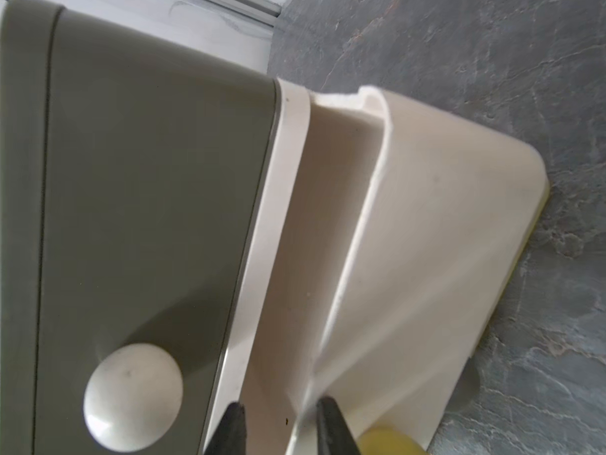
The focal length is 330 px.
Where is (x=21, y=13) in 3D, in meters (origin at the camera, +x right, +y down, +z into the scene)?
(-0.063, -0.045, 0.070)

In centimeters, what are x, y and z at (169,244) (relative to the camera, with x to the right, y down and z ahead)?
(-3.9, 0.5, 9.5)

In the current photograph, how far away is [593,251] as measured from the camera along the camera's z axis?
155 millimetres

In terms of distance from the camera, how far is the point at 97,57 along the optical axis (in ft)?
0.250

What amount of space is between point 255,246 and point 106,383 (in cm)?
5.6

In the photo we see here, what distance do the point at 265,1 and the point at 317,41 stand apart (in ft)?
0.844

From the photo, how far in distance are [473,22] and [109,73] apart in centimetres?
22.8

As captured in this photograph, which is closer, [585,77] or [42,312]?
[42,312]

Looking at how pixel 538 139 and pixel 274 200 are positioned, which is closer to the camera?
pixel 274 200

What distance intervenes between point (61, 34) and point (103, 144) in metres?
0.024

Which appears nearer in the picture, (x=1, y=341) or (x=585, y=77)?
(x=1, y=341)

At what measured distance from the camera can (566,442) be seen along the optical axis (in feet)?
0.506

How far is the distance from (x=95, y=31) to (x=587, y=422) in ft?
0.712

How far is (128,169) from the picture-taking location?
0.085 m

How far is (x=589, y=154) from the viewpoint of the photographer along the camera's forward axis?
0.161 metres

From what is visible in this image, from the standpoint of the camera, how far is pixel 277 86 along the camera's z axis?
0.320 feet

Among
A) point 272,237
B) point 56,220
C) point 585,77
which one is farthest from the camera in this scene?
point 585,77

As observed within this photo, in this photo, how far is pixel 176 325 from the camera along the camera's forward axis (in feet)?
0.340

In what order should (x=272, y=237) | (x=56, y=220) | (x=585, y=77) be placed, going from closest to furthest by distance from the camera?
(x=56, y=220) → (x=272, y=237) → (x=585, y=77)

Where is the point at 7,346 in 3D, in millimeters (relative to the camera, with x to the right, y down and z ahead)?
(-83, 31, 87)

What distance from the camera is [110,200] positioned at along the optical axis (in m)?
0.085

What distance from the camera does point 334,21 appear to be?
0.382 meters
